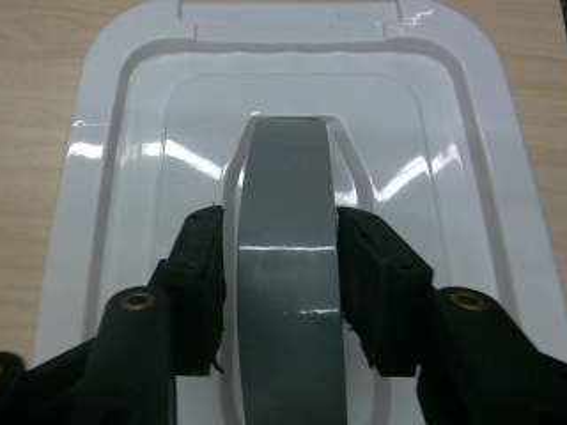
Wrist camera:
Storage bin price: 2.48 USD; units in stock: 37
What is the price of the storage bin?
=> The storage bin costs 2.48 USD.
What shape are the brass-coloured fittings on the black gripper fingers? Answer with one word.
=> Round
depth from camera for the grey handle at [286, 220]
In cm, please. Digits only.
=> 9.2
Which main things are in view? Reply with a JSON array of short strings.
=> ["white plastic lid", "grey handle", "black gripper fingers", "wooden surface"]
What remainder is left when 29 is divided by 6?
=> A remainder of 5
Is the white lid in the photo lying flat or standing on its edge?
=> Lying flat
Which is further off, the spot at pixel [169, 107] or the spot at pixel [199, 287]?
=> spot at pixel [169, 107]
